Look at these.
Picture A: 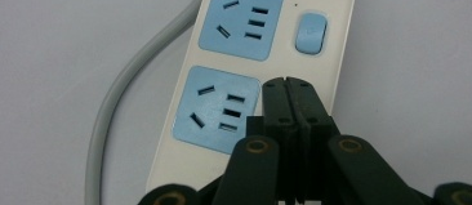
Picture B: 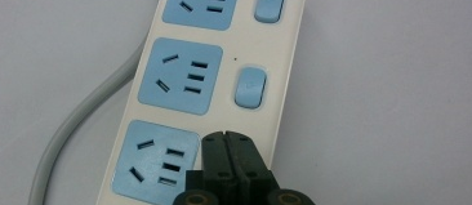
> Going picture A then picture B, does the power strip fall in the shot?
yes
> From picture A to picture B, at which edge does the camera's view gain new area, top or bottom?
top
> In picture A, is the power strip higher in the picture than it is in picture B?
yes
